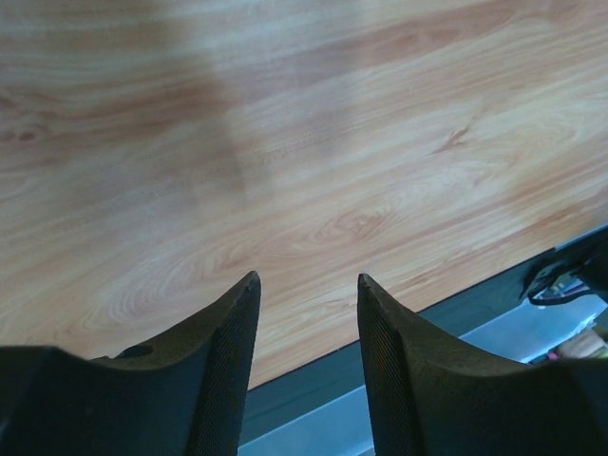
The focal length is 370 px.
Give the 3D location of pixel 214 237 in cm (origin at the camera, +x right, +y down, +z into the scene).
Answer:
(-4.6, 0.4, 17.9)

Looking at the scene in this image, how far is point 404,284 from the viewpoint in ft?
1.000

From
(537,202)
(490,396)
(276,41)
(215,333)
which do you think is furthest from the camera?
(537,202)

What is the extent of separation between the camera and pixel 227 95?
133 millimetres

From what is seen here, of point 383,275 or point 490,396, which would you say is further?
point 383,275

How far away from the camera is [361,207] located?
0.690 feet

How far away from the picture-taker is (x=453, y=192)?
0.786 feet

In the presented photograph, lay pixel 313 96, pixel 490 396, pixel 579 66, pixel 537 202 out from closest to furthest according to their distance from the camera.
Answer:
pixel 490 396 → pixel 313 96 → pixel 579 66 → pixel 537 202

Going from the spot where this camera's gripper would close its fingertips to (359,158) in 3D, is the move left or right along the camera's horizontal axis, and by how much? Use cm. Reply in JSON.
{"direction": "right", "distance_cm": 2.5}

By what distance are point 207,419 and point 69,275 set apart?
0.120 meters

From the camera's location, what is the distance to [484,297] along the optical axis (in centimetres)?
40.6

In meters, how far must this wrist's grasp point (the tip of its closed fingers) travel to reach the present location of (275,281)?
0.080

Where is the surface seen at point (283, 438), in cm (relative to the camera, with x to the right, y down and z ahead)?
(-3.2, 25.0, 44.2)

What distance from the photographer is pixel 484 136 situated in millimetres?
212

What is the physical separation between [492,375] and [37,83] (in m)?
0.133

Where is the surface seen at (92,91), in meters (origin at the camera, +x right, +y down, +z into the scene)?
(-0.068, -0.043, 0.114)

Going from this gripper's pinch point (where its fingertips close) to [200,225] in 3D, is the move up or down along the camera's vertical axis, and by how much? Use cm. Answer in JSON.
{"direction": "up", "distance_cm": 2.3}

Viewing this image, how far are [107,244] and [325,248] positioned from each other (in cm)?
11.6

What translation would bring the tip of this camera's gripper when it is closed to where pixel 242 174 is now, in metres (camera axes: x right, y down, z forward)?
(-0.028, -0.045, 0.011)

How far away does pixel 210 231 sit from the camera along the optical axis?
6.89 inches

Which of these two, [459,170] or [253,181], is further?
[459,170]

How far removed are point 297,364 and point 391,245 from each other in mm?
146

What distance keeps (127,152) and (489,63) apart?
0.165 metres

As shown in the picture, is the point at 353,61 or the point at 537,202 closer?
the point at 353,61

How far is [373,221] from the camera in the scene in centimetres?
22.5

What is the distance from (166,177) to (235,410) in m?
0.091

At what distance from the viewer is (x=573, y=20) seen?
0.585 feet
